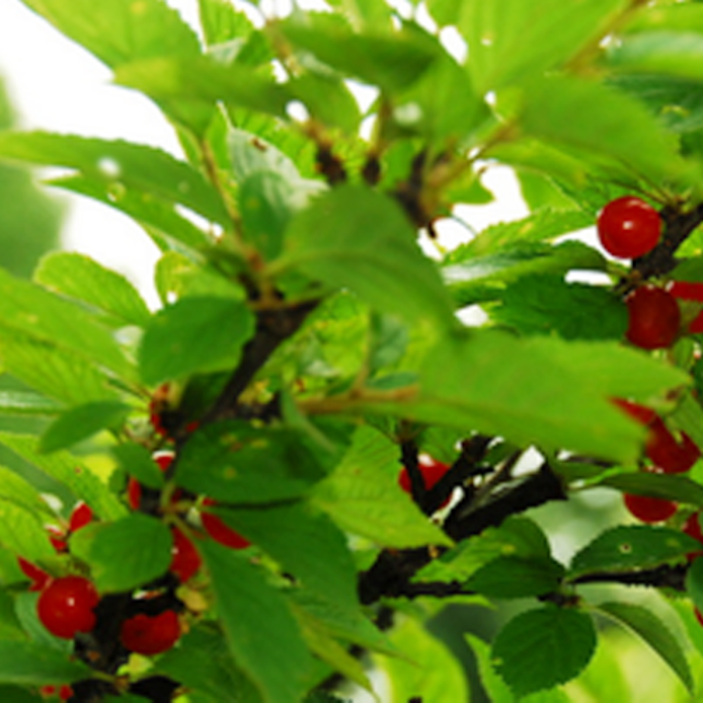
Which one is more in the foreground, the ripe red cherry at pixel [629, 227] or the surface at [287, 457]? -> the surface at [287, 457]
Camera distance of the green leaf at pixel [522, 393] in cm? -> ~23.6 cm
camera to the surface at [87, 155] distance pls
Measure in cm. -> ~24.4 cm
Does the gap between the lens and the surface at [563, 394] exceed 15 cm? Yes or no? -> yes
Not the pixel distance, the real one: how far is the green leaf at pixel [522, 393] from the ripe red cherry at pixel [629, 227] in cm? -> ~9.8 cm
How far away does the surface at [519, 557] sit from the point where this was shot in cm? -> ~35.9 cm
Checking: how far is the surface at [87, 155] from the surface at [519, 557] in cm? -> ~15.9 cm
